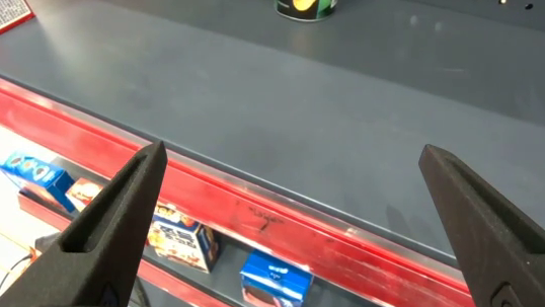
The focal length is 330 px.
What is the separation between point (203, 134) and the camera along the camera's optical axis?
231 millimetres

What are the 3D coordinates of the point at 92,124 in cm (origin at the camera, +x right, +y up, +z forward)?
(-12.8, 2.1, 23.7)

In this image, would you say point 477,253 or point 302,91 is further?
point 302,91

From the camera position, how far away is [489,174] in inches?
8.40

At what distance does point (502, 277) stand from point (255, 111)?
0.622 ft

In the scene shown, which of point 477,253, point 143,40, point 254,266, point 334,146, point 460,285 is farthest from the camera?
point 254,266

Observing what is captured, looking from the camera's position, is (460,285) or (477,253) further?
(460,285)

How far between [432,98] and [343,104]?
0.068m

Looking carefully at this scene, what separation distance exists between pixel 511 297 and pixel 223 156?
0.562ft

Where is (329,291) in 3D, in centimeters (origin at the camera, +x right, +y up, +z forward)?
(9.2, -22.2, 53.0)

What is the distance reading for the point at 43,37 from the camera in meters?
0.296

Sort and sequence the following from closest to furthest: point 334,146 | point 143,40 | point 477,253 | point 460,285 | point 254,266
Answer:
point 477,253, point 460,285, point 334,146, point 143,40, point 254,266

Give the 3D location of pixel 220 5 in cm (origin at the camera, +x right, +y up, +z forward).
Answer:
(-5.2, 14.8, 33.7)

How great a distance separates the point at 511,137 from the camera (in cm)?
23.3

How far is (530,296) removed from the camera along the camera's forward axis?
2.73 inches

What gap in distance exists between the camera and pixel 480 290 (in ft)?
0.287

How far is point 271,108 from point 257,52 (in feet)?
0.229

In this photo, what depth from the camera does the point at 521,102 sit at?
253mm

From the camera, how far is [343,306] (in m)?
0.515

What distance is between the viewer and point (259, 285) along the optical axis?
0.424m

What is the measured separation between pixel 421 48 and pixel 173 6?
0.239 m

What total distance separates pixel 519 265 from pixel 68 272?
98 mm
